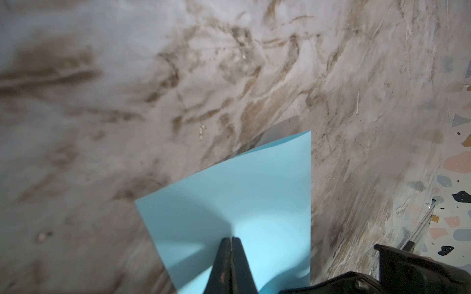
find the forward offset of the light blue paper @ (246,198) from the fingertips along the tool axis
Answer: 0.5 inches
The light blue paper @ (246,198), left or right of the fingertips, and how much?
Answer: 0.4 inches to the right
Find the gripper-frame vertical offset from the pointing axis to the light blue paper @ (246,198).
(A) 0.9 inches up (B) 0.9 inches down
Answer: (A) 0.9 inches up
